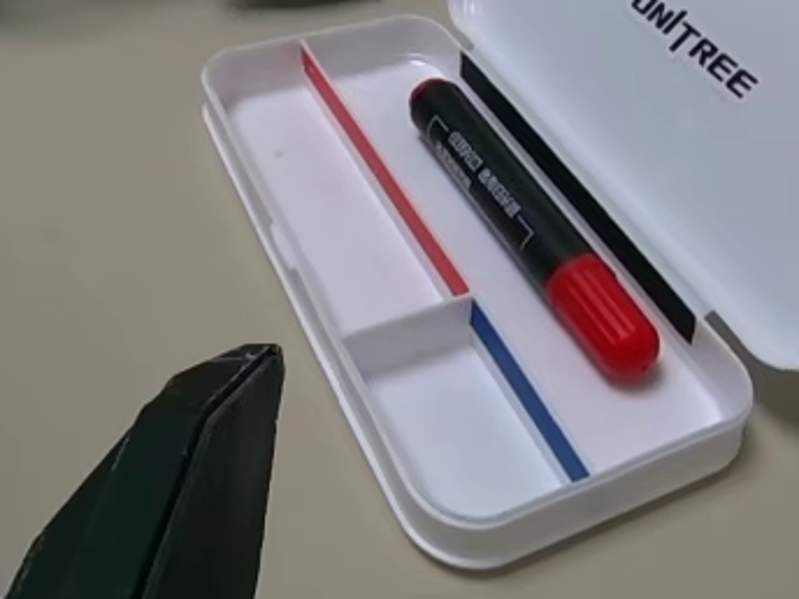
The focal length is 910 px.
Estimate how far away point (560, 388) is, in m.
0.22
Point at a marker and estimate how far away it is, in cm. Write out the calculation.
Position in the image: (551, 254)
Edge pixels: (507, 247), (557, 209)
Size in the image = √((557 - 507)² + (247 - 209)²) = 63 px
True size ≈ 1.7 cm
Depth = focal length × true size / size in the image = 910 × 1.7 / 63 = 24.6 cm
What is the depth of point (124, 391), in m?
0.22
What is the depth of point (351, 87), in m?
0.31
